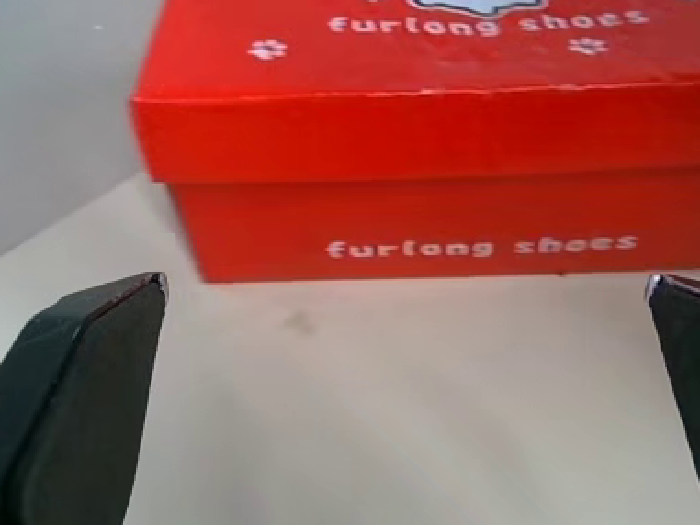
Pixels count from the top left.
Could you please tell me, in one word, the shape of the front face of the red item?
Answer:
Rectangular
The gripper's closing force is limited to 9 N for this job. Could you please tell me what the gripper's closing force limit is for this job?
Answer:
9 N
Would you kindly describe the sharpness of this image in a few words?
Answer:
Slightly blurry and soft
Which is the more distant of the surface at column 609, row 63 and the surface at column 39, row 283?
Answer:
the surface at column 39, row 283
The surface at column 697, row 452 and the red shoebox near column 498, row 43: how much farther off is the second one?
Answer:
119 millimetres
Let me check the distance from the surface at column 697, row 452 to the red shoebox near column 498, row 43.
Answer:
148 millimetres
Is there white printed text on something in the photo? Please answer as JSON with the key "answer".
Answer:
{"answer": "yes"}
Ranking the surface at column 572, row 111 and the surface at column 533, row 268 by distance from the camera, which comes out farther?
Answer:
the surface at column 533, row 268
